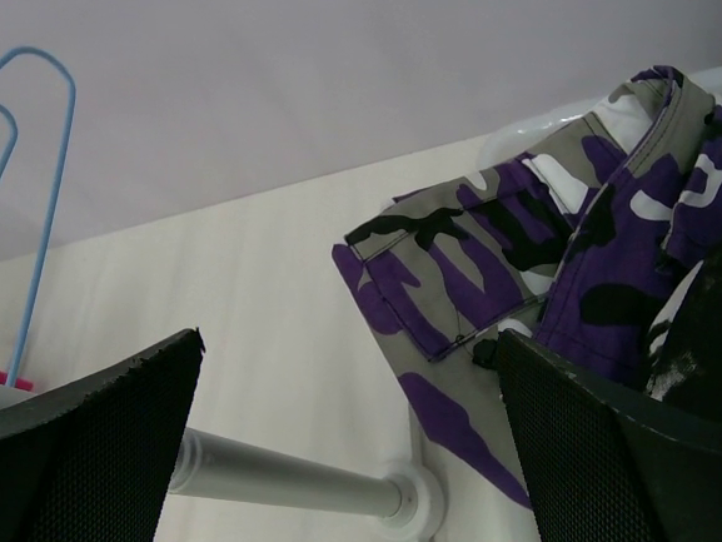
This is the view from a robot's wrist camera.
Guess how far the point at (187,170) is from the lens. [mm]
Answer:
The point at (187,170) lies at roughly 580 millimeters from the camera.
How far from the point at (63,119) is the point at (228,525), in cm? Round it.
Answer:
The point at (228,525) and the point at (63,119) are 44 centimeters apart.
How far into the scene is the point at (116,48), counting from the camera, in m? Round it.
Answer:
The point at (116,48) lies at roughly 0.44 meters from the camera.
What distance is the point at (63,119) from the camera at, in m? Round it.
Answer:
The point at (63,119) is at a depth of 0.51 meters.
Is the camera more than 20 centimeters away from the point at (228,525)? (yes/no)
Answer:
yes
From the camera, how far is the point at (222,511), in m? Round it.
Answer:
The camera is separated from the point at (222,511) by 0.44 meters.
